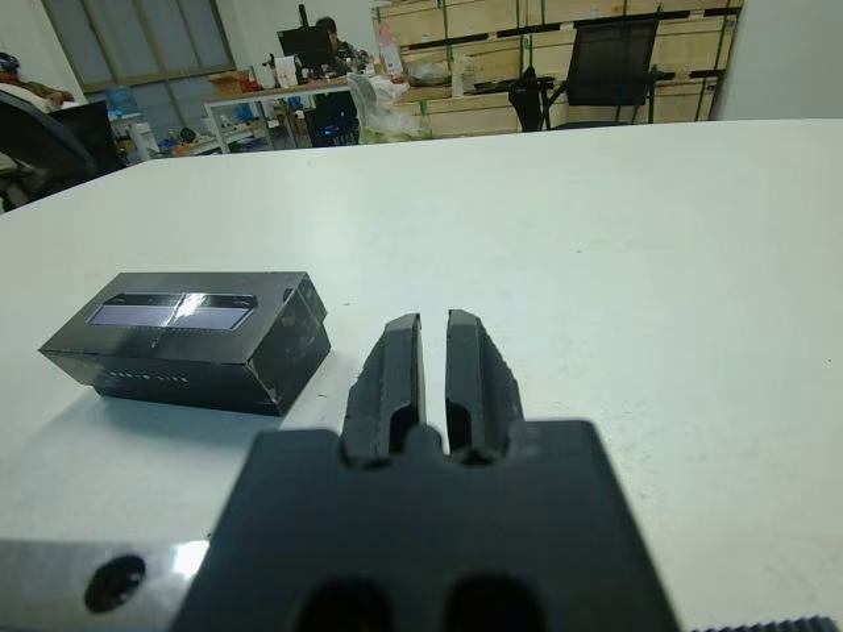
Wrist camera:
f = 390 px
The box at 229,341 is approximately 6 centimeters in width.
